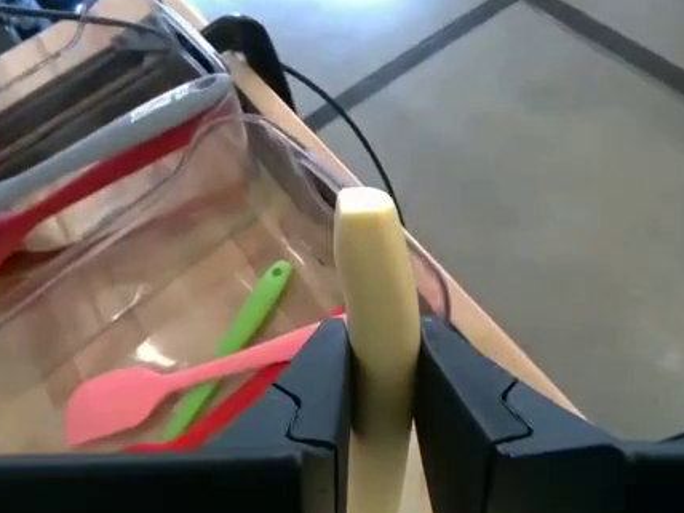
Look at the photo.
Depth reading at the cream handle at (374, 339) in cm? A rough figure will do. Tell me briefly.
Approximately 9 cm.

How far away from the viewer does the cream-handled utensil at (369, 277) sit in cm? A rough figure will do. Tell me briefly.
Approximately 9 cm.

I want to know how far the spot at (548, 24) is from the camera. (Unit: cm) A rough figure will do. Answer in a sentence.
I'd estimate 157 cm.

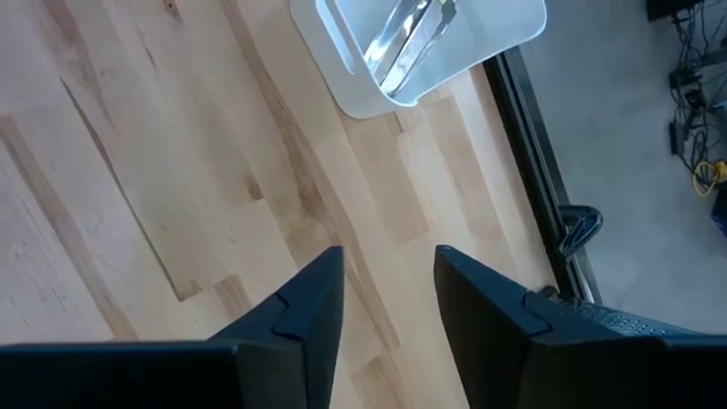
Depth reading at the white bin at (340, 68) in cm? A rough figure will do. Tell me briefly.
Approximately 28 cm.

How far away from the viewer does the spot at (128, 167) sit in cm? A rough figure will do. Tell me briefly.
Approximately 25 cm.

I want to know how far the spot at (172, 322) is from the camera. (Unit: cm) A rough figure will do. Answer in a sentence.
I'd estimate 26 cm.

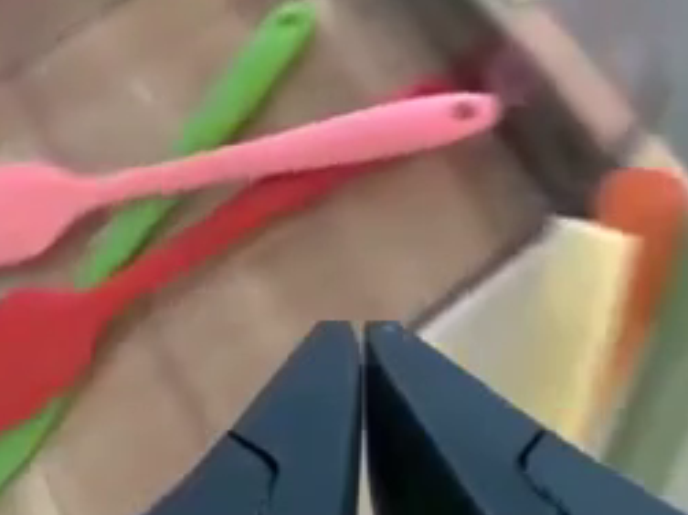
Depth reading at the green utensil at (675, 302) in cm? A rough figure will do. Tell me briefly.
Approximately 20 cm.

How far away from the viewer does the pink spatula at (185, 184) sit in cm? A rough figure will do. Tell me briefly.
Approximately 29 cm.

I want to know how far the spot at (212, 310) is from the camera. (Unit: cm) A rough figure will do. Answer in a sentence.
I'd estimate 30 cm.

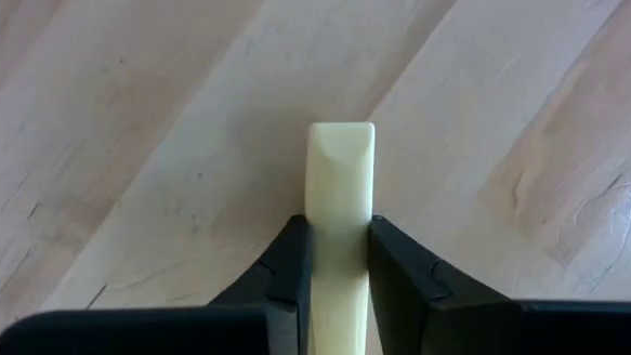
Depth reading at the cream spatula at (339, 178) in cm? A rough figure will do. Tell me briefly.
Approximately 9 cm.

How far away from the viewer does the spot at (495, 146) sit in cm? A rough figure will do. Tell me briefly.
Approximately 10 cm.

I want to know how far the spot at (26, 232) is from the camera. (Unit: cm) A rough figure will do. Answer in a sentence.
I'd estimate 9 cm.

